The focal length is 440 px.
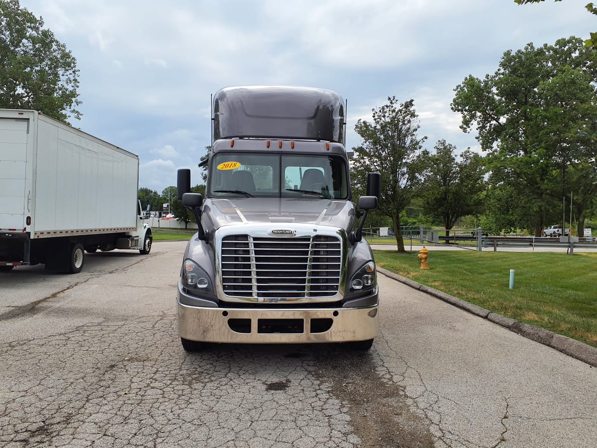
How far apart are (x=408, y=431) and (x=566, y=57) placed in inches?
1763

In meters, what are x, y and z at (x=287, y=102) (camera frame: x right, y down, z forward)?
(-0.16, -1.82, 6.61)

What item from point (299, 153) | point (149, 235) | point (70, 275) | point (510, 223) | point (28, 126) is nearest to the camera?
point (299, 153)

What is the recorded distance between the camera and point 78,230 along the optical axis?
11.6 meters

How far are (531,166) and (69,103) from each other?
3620cm

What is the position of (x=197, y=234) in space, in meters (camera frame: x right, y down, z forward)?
(-1.25, 0.13, 5.45)

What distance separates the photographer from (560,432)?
10.6 feet

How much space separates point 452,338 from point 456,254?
1576cm

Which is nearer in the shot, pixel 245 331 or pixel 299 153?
pixel 245 331

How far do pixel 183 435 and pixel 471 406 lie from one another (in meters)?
2.32

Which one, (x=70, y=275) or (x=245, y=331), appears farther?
(x=70, y=275)

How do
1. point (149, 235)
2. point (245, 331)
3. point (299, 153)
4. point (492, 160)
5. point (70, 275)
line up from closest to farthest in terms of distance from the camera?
point (245, 331) → point (299, 153) → point (70, 275) → point (149, 235) → point (492, 160)

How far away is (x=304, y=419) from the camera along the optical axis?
3377 mm

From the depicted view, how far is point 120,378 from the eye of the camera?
419 centimetres

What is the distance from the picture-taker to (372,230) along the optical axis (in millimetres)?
35938

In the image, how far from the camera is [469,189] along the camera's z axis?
124ft

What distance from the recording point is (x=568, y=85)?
113 ft

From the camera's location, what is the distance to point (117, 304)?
775cm

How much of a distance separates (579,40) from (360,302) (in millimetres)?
44660

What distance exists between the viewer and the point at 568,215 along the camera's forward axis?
46.9 m

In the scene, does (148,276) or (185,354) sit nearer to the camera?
(185,354)

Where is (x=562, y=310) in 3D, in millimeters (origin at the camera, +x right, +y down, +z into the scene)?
(4365, 1425, 7285)

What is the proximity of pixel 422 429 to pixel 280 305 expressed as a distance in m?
1.74
